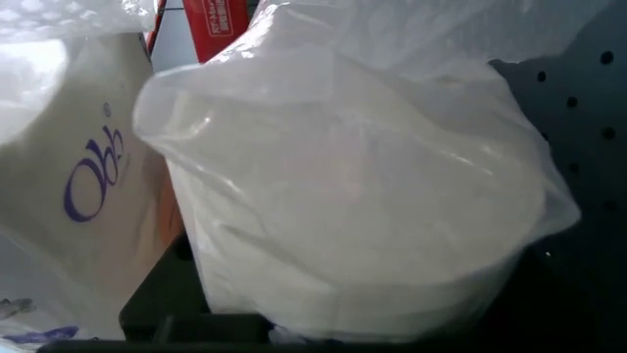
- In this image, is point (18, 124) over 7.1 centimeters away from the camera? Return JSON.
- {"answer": true}
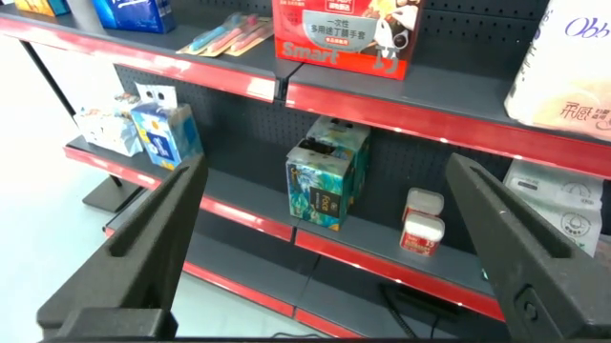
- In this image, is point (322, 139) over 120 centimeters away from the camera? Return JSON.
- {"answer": false}
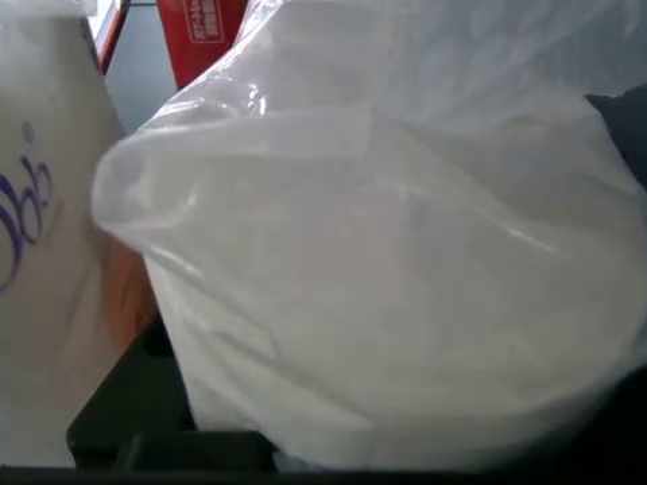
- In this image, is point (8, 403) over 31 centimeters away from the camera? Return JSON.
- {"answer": false}
